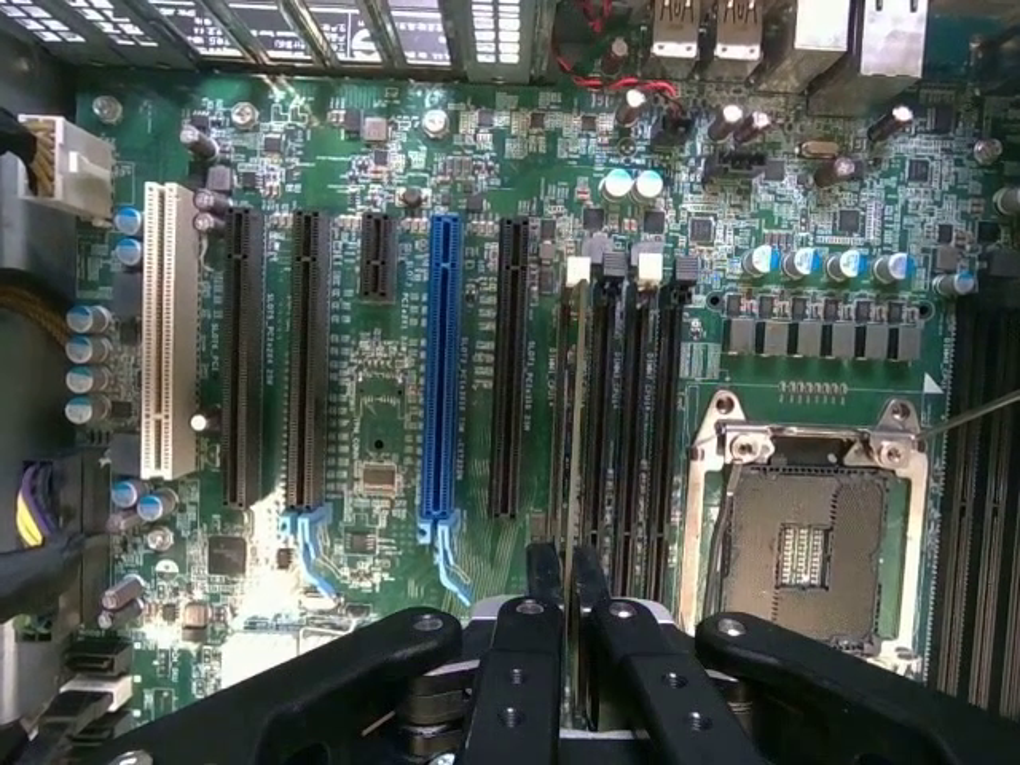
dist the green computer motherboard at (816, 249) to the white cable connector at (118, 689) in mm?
254 millimetres

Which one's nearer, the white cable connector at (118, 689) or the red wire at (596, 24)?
the red wire

